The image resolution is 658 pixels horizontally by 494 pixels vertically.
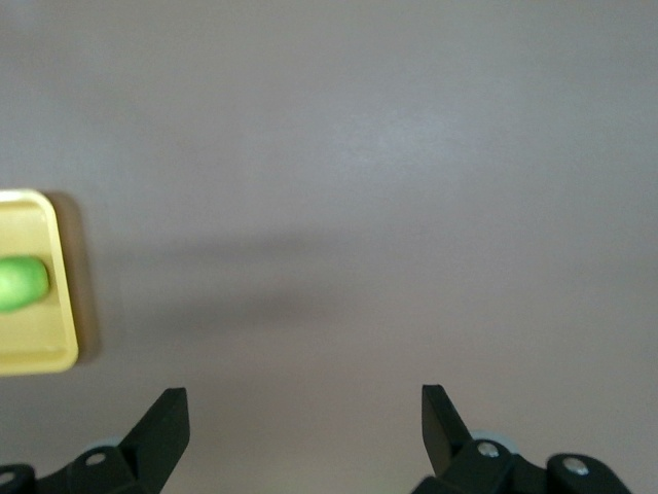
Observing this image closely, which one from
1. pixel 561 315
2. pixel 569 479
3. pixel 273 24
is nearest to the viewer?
pixel 569 479

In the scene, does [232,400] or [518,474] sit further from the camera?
[232,400]

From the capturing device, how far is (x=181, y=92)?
541 mm

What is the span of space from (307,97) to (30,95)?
1.257 ft

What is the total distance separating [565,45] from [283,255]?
1.567ft

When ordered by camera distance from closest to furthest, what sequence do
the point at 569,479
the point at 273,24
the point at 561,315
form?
the point at 569,479 → the point at 273,24 → the point at 561,315

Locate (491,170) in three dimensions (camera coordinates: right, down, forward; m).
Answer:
(0.224, -0.109, 0.554)

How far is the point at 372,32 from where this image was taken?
1.724ft

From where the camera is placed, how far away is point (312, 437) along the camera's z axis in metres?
0.627

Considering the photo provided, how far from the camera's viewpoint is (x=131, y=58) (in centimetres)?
53.4

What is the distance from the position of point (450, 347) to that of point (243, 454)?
0.370 meters

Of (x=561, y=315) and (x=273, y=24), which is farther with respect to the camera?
(x=561, y=315)

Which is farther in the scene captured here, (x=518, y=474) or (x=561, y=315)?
(x=561, y=315)

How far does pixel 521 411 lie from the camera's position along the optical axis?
0.616m

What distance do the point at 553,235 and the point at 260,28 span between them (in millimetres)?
498

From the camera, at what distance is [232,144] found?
1.812 feet

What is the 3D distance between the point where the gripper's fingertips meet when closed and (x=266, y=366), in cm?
46.8

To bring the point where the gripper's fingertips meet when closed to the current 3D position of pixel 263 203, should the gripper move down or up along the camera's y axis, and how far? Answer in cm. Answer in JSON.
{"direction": "up", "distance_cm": 12.4}

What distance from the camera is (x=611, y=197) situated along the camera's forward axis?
0.559 m

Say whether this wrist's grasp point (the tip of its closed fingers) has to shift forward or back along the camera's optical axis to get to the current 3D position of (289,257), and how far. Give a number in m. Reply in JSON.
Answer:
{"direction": "forward", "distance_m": 0.415}

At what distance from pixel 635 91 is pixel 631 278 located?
0.262 meters

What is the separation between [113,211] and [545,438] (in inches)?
29.30

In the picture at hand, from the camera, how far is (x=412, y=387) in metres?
0.611

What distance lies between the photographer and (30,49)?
1.752 ft

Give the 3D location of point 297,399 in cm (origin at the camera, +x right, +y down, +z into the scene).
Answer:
(-5.2, 23.4, 61.6)

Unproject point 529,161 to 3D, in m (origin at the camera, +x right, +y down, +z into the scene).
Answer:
(0.277, -0.122, 0.552)

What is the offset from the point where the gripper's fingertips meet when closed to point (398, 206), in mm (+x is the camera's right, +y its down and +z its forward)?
(106, -120, 400)
